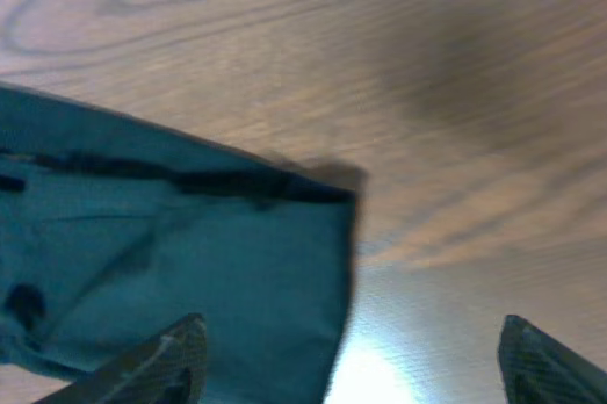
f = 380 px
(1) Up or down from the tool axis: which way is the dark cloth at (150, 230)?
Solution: Down.
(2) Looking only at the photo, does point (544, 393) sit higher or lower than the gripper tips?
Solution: Lower.
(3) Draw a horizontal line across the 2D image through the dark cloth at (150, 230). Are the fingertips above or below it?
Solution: Below.
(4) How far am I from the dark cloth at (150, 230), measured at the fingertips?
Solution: Approx. 8.9in.
